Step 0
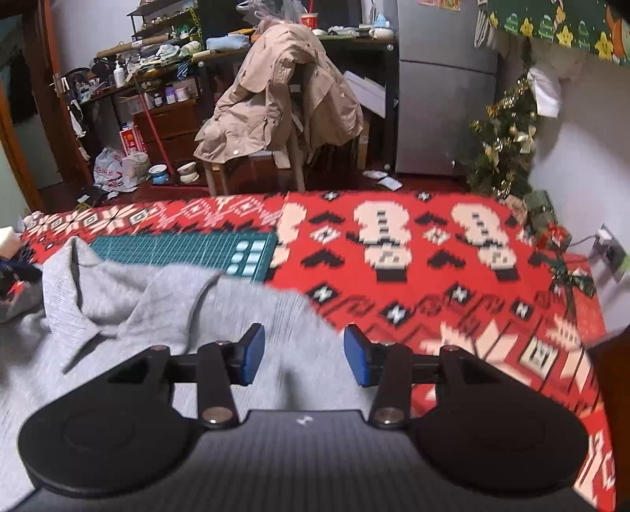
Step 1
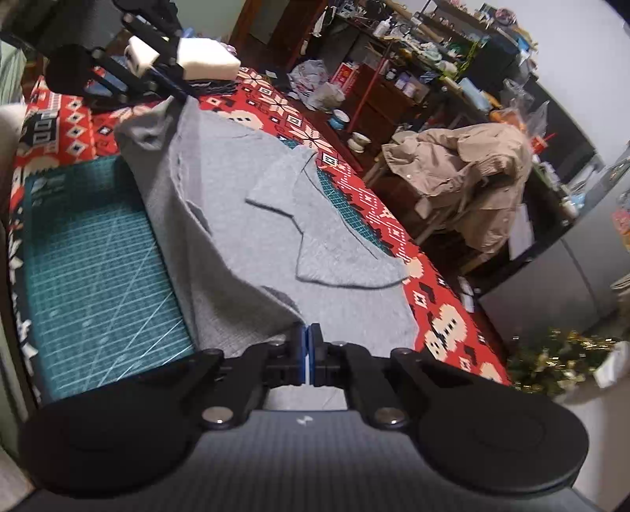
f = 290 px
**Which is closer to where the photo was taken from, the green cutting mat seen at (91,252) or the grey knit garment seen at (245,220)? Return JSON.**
{"result": "green cutting mat"}

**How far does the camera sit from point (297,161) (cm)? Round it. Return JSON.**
{"result_cm": 44}

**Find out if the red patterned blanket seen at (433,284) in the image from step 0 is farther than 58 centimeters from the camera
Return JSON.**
{"result": false}

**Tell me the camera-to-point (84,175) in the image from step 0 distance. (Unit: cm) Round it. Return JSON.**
{"result_cm": 169}

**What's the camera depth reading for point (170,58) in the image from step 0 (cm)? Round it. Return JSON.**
{"result_cm": 127}

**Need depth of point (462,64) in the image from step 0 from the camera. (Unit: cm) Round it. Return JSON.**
{"result_cm": 97}

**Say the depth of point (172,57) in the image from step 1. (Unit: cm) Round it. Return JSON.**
{"result_cm": 19}

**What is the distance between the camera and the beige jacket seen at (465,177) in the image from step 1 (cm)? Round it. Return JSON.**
{"result_cm": 83}

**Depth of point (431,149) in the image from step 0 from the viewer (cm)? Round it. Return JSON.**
{"result_cm": 131}

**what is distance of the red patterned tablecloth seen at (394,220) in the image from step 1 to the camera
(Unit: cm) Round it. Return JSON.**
{"result_cm": 50}

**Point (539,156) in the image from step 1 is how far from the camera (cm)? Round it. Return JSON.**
{"result_cm": 110}

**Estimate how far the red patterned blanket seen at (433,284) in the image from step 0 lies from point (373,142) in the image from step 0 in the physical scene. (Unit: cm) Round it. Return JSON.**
{"result_cm": 144}

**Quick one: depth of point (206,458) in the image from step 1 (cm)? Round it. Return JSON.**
{"result_cm": 4}

